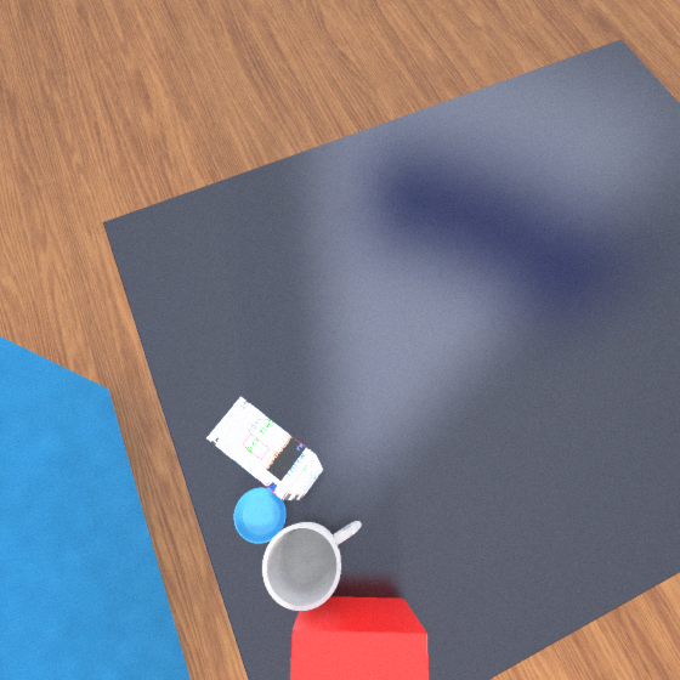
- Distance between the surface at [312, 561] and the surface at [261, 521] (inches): 4
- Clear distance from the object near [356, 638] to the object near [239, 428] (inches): 5
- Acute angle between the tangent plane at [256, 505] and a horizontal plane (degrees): 0
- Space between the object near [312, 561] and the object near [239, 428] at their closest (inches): 1
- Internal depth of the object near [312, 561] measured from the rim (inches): 5
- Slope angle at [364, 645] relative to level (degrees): 0
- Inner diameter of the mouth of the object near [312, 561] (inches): 3
